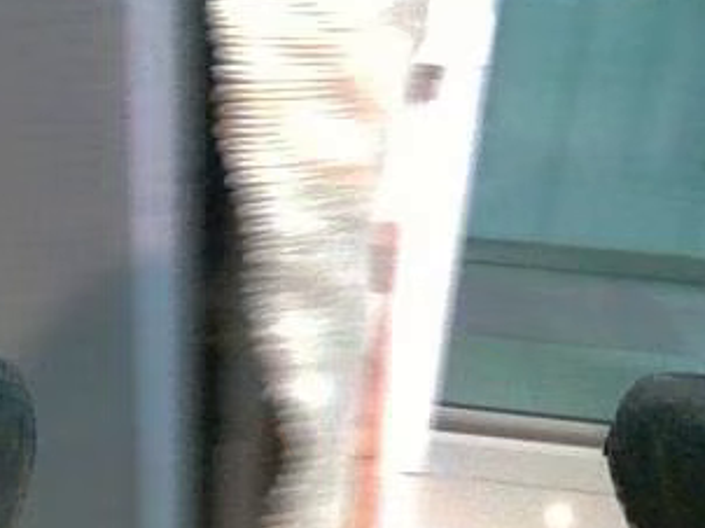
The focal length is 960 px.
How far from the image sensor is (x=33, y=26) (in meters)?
0.199

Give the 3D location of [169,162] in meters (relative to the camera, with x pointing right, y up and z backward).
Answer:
(-0.040, 0.022, -0.208)

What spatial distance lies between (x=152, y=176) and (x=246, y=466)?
0.264ft

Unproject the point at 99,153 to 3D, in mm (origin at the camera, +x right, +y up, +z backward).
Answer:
(-56, 24, -209)

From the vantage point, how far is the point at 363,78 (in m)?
0.212

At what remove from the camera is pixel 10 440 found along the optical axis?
0.294 feet

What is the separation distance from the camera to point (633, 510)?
0.100 metres

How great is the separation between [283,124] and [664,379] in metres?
0.124

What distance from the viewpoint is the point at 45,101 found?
0.205 metres

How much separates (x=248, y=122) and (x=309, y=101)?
0.014 metres

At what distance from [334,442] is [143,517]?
5.6 cm

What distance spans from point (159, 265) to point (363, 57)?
0.213 feet

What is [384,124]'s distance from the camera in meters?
0.221

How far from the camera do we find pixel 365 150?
0.721 ft

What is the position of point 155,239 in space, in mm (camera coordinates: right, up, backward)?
(-45, 5, -215)

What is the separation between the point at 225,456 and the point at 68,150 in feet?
0.286

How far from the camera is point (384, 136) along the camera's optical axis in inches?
8.76

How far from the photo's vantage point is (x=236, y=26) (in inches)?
7.90
